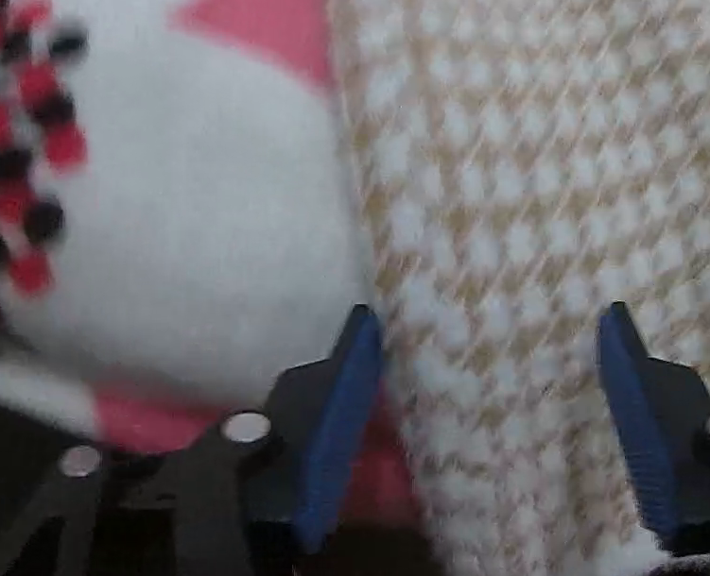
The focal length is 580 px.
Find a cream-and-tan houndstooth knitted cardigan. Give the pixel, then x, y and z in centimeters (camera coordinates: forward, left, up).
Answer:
[584,105], at (13.7, -5.9, 4.7)

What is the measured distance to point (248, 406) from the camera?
135 mm

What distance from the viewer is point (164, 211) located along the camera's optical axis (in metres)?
0.117

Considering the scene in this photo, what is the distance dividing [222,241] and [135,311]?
26mm

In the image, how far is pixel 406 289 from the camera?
4.68 inches

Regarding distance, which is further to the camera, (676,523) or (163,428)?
(163,428)

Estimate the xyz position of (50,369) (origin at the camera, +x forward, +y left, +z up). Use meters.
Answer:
(0.132, 0.077, -0.023)

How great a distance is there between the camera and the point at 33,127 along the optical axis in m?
0.110

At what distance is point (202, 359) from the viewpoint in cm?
12.7

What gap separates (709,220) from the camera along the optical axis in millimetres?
134

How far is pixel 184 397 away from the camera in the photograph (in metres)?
0.135

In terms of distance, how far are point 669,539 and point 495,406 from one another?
5.9 centimetres

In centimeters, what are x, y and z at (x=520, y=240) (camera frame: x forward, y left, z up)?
(12.5, -3.6, 1.0)

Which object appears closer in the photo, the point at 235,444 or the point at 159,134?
the point at 235,444

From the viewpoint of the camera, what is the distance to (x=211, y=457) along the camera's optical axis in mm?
80

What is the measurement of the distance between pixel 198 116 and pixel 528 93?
7.9 centimetres

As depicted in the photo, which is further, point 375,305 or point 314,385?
point 375,305

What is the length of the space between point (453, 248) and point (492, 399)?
3.4 centimetres
